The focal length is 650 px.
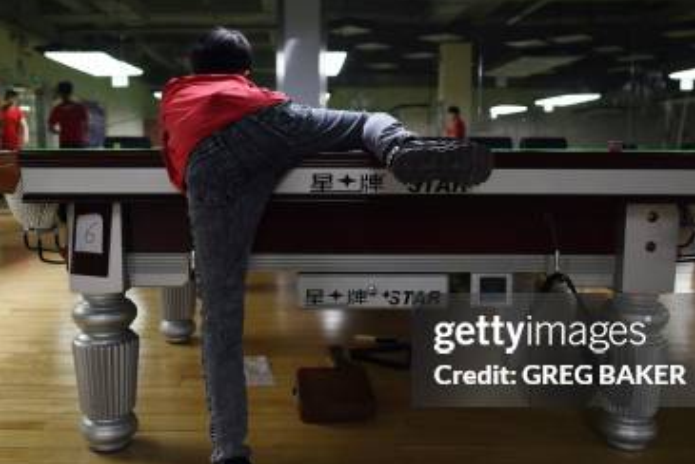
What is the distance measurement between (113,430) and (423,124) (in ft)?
30.9

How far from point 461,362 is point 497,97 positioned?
11.0 meters

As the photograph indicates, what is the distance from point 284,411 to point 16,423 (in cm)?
93

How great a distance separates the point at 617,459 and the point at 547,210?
807 millimetres

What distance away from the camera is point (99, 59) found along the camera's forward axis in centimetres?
901

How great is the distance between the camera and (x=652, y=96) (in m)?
13.1

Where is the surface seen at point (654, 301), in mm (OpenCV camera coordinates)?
(926, 210, 2031)

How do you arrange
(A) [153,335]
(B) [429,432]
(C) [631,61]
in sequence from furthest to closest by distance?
1. (C) [631,61]
2. (A) [153,335]
3. (B) [429,432]

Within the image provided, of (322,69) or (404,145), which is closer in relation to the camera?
(404,145)

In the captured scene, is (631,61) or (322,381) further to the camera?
(631,61)

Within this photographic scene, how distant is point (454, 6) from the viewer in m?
10.5

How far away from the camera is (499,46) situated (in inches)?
416

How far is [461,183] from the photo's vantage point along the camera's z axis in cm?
148

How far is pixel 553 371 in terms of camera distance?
255cm

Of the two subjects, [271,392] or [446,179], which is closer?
[446,179]

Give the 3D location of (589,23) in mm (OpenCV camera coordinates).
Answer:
(4368, -3794, 11984)

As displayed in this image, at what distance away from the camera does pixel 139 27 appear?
41.8 ft

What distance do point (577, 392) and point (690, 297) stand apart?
6.58 feet

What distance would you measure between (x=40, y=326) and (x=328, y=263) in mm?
2182

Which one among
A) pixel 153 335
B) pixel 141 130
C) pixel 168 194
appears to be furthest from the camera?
pixel 141 130

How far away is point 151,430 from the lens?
216 centimetres

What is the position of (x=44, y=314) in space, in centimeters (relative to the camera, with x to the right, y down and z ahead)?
(-172, 47, 357)

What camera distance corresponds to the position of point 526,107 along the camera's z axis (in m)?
13.0
